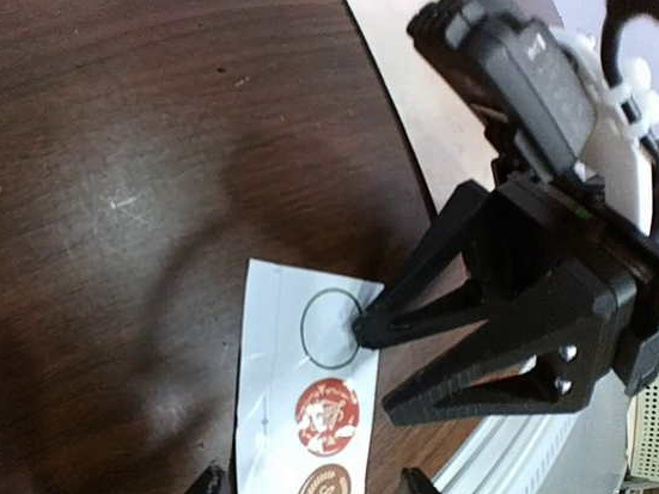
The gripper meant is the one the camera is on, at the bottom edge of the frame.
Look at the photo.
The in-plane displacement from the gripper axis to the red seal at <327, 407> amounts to 0.2 in to the right and 0.9 in down.
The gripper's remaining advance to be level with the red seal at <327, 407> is 2.3 in.
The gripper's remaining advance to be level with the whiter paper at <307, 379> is 2.3 in.
